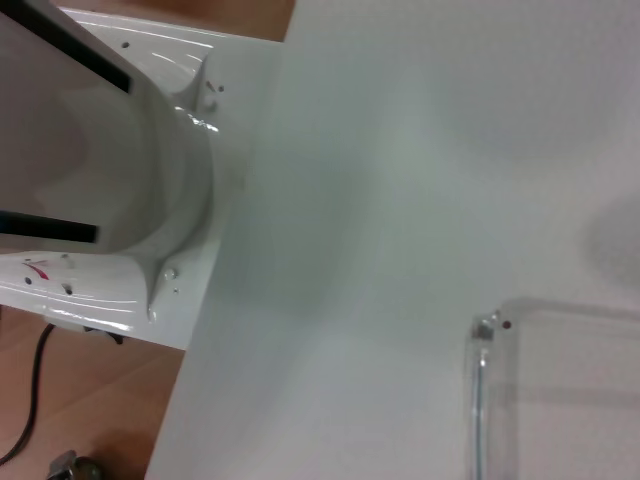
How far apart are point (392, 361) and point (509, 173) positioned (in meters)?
0.082

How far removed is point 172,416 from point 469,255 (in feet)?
0.421

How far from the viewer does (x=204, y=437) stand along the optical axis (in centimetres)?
23.3

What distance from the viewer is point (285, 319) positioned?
0.756 feet

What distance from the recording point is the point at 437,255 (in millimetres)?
225

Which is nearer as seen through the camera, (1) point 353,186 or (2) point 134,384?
(1) point 353,186

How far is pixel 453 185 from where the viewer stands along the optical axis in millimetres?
226

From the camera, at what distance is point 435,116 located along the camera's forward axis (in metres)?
0.227

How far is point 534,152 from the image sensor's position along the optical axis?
22.3 centimetres

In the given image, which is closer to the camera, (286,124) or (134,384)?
(286,124)

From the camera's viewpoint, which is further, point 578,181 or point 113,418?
point 113,418

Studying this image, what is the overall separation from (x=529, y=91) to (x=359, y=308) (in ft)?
0.333

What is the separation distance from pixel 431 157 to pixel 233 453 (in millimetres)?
135

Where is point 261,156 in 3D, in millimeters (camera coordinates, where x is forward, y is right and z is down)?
(234, -25, -33)

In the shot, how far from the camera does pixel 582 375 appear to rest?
0.218 metres

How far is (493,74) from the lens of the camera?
8.88 inches

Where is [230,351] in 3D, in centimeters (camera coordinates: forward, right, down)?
(23.2, -3.7, 4.2)

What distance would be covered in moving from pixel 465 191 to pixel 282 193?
69 millimetres

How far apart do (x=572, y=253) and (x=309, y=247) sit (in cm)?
9.6

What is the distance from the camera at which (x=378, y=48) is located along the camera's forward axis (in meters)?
0.231

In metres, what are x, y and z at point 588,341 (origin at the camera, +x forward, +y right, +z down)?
(0.219, 0.094, 0.036)
